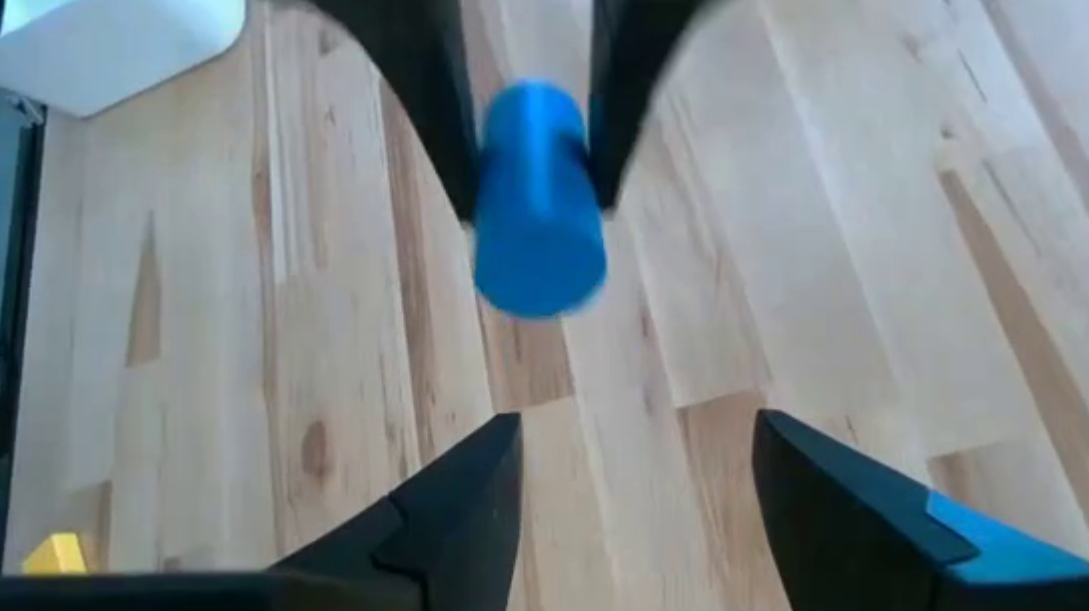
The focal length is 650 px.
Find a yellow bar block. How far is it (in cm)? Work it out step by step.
Location: (54, 558)
Edge pixels: (30, 554), (80, 554)
Size in the image = 80 - 30 = 50 px
Real size ≈ 3.0 cm
Depth = focal length × real size / size in the image = 650 × 3.0 / 50 = 39.0 cm
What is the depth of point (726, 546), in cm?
26.9
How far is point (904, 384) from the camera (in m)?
0.261
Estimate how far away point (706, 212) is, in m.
0.308
